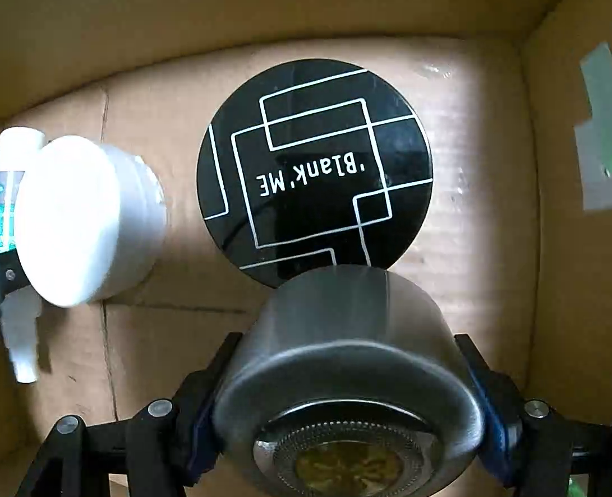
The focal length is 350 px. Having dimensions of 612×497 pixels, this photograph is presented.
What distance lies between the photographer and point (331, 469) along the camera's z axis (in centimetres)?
6.9

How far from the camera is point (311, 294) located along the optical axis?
0.088 metres

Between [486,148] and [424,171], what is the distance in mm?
44

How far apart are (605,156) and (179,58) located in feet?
0.560

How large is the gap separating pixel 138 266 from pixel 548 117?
16.8 cm

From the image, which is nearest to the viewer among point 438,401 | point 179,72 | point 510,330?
point 438,401

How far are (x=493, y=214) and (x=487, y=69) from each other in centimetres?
6.1

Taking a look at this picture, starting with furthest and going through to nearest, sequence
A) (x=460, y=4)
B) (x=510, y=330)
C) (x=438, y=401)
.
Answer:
(x=510, y=330)
(x=460, y=4)
(x=438, y=401)

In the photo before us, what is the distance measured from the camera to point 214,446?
0.249ft

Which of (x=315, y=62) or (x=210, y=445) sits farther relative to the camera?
(x=315, y=62)

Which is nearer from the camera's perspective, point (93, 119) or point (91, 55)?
point (91, 55)

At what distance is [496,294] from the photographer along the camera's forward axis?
0.387 ft

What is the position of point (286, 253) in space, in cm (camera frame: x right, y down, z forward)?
(-0.6, 0.2, 10.7)

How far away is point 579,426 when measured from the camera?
5.6cm

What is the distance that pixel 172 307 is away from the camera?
0.473 feet

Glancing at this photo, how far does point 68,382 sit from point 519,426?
0.216 meters

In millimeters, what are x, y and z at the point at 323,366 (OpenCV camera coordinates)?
(3, 23, 65)

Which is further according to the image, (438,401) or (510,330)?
(510,330)

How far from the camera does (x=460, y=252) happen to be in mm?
121

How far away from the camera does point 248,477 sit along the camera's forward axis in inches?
3.01

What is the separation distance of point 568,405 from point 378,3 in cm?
15.6

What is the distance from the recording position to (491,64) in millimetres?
113

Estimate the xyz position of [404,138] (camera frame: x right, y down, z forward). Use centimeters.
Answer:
(2.8, -3.2, 9.5)
